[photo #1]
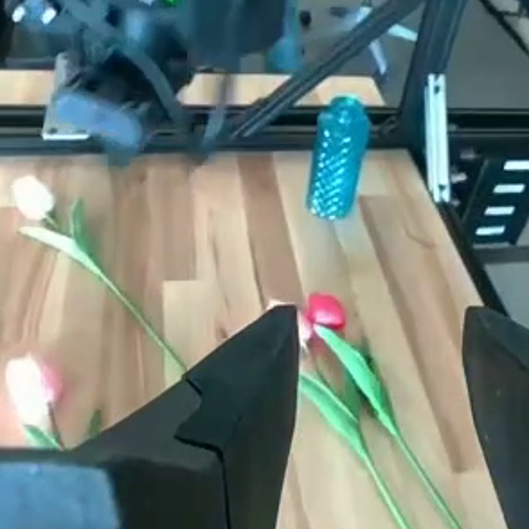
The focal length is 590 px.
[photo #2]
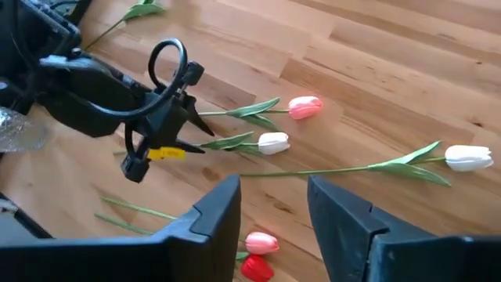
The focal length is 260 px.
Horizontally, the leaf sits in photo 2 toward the right.
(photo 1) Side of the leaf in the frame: right.
